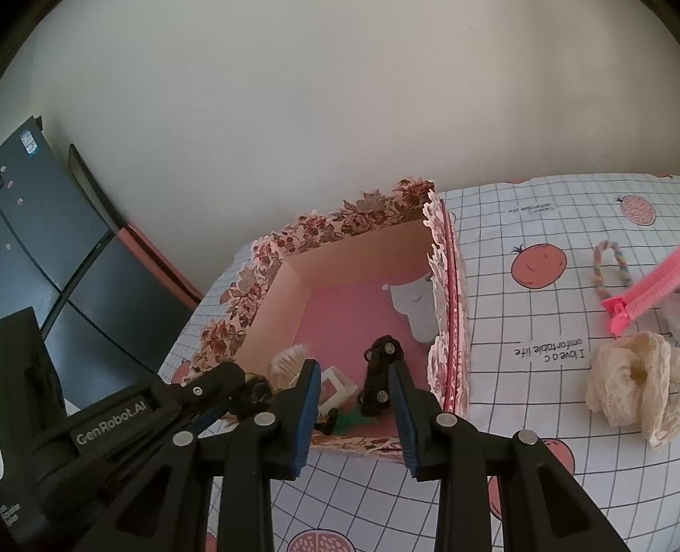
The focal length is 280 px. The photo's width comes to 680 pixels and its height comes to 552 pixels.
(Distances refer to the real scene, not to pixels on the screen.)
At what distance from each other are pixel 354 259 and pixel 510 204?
241 millimetres

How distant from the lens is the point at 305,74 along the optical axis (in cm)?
41.6

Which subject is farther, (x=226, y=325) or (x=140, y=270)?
(x=140, y=270)

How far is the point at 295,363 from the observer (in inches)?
11.34

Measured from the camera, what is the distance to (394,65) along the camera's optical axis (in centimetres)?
35.3

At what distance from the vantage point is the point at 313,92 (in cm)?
44.1

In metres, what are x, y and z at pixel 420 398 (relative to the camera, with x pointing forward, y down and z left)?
(0.083, 0.041, -0.027)

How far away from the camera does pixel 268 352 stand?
31.8cm

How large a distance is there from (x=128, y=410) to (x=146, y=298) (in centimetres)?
146.9

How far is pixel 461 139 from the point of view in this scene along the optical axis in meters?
0.41

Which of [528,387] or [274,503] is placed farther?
[274,503]

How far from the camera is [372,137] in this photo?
1.552 ft

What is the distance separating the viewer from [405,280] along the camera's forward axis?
1.037 feet

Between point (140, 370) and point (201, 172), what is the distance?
104.7 centimetres

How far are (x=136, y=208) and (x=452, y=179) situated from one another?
133.6 centimetres

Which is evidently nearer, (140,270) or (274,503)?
(274,503)

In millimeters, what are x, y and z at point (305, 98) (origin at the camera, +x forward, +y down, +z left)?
(456, -348, 69)

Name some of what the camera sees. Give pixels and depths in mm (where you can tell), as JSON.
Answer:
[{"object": "floral cardboard box", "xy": [274, 266], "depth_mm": 359}, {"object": "paperboard box", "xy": [301, 252], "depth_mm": 365}, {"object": "shiny pink plastic clip", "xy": [646, 288]}, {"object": "smooth printed grid cloth", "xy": [607, 472]}, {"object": "glossy black plastic toy car", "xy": [382, 373]}, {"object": "knitted cream scrunchie", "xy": [642, 391]}]
